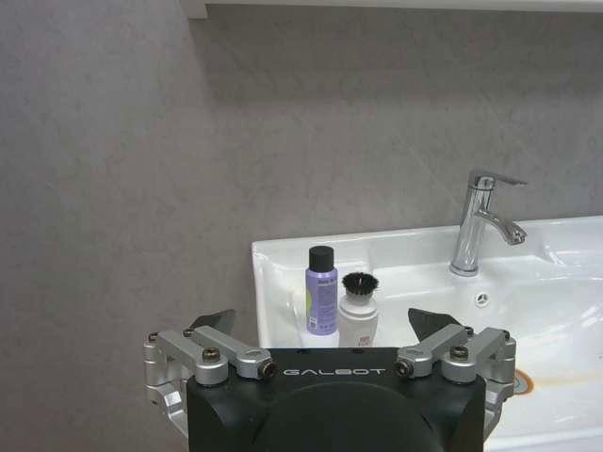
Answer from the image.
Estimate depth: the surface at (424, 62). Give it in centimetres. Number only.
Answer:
63.5
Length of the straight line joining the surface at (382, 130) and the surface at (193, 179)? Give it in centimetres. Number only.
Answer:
34.3
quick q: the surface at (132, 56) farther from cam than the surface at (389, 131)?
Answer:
No
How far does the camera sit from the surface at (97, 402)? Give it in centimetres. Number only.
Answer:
74.9
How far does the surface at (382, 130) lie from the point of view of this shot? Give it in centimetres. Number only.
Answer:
66.2
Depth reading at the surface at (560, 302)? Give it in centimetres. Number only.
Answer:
67.4
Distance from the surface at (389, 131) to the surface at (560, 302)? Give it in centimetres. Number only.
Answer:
44.3
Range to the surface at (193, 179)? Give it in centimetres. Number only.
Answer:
63.3
